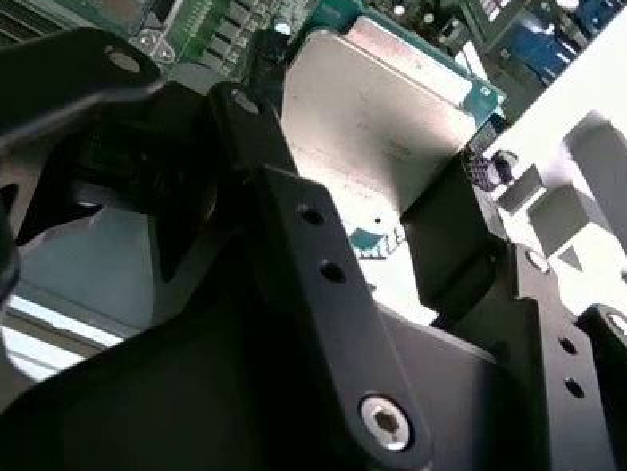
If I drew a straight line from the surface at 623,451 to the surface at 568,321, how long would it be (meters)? 0.026 m.
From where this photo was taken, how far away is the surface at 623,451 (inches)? 4.4 in.
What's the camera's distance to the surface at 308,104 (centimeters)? 14.6 cm.
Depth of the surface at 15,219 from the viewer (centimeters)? 9.3 cm.
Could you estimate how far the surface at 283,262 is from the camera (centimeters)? 8.1 cm.
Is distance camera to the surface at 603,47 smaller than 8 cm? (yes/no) No.
